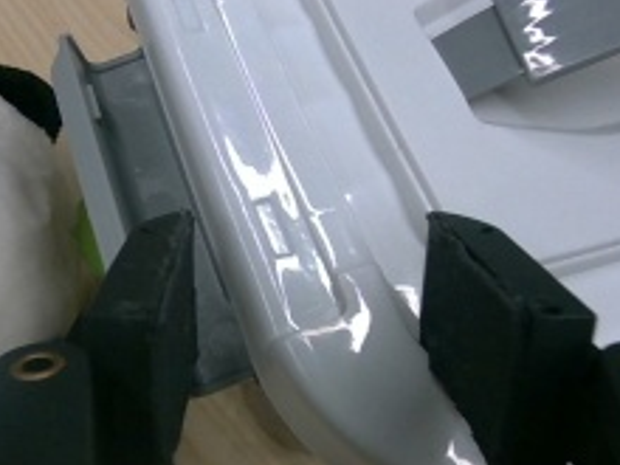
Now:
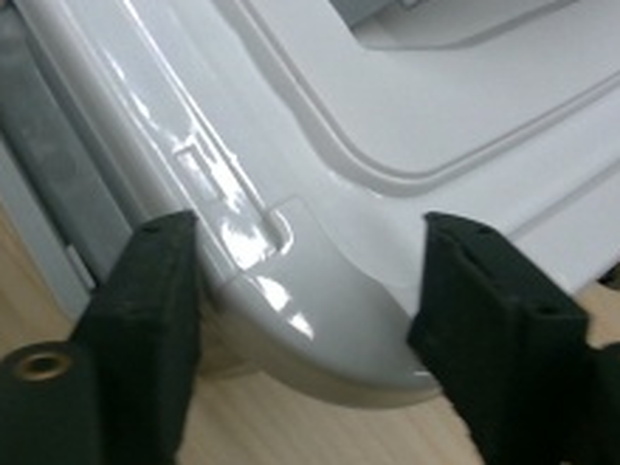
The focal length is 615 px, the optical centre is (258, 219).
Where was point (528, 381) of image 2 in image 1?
on the gripper
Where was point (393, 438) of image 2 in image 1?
out of view
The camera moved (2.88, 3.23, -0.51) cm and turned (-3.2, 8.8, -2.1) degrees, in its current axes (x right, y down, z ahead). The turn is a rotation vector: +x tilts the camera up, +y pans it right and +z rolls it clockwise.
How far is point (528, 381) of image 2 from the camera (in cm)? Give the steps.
In image 1: it moves with the camera, so can't triangulate
Depth ≈ 7.1 cm
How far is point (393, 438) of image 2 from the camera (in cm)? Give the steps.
In image 1: out of view, so can't triangulate
Depth ≈ 24.5 cm
